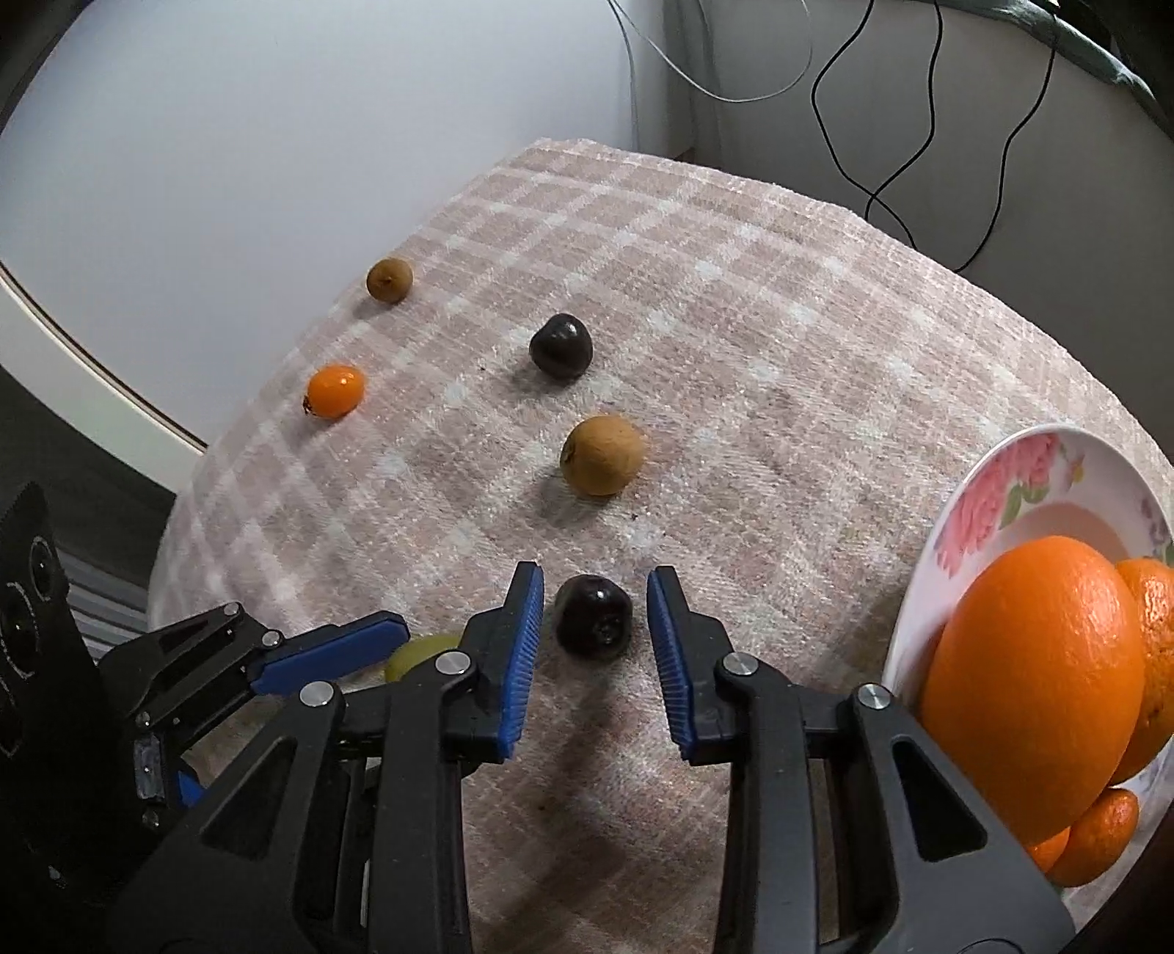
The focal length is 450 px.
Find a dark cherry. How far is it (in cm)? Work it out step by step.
Position in the image: (593, 610)
Edge pixels: (553, 618), (632, 618)
Span in the image = 632 − 553 = 79 px
Physical span ≈ 2.2 cm
Distance = focal length × physical span / span in the image = 450 × 2.2 / 79 = 12.5 cm
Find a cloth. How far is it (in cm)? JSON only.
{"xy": [813, 382], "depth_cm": 15.4}
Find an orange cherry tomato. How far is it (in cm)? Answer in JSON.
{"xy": [336, 385], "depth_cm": 18.6}
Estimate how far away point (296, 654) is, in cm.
11.2
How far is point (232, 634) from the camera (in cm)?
11.7
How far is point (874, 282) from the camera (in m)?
0.170
